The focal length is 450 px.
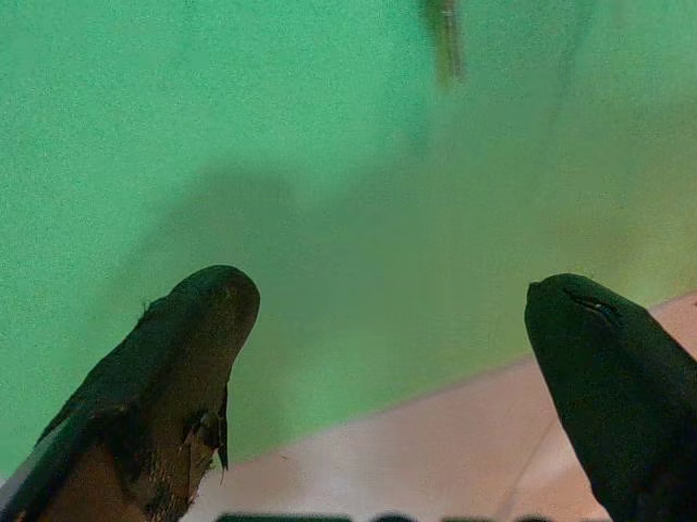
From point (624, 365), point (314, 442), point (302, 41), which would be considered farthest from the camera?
point (314, 442)

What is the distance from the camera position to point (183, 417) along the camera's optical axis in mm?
68

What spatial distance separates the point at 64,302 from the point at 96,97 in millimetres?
86

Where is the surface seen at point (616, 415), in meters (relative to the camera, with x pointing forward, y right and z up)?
(0.070, 0.042, -0.025)

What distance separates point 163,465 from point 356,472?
0.888ft

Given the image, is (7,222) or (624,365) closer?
(624,365)

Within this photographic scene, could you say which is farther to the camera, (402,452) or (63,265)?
(402,452)

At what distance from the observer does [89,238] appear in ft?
0.553

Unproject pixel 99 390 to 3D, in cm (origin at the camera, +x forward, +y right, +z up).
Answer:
(6.0, -3.4, -1.8)

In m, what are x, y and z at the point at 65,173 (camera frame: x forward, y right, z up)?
(0.154, -0.100, 0.030)

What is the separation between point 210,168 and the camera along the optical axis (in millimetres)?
165

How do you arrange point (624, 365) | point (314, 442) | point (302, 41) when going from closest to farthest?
point (624, 365) → point (302, 41) → point (314, 442)

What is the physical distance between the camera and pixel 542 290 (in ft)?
0.304

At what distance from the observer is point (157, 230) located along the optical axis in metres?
0.173

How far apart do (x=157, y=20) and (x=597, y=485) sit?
0.166m

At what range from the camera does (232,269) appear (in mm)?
95

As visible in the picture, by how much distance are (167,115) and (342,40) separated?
66mm

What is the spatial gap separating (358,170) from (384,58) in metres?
0.043

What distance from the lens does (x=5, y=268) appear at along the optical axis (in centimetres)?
16.6

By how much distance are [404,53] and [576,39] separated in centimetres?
7.4

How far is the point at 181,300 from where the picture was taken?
3.17 inches

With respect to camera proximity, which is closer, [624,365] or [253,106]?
[624,365]

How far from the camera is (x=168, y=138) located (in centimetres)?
15.6
